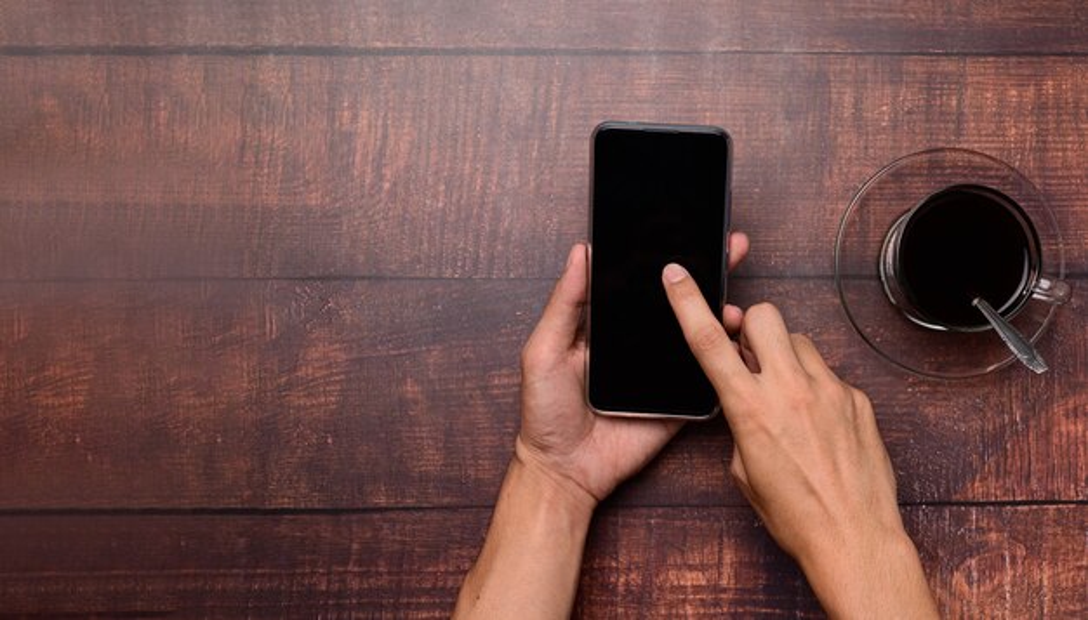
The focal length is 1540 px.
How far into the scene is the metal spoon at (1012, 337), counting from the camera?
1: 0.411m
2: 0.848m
2
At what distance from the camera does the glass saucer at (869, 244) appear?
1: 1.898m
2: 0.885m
2
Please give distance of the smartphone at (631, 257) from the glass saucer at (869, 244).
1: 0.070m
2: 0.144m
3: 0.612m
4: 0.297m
2
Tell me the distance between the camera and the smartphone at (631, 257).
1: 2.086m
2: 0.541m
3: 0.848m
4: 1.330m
3
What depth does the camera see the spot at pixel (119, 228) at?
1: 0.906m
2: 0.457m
1
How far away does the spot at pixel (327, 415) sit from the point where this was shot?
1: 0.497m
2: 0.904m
2
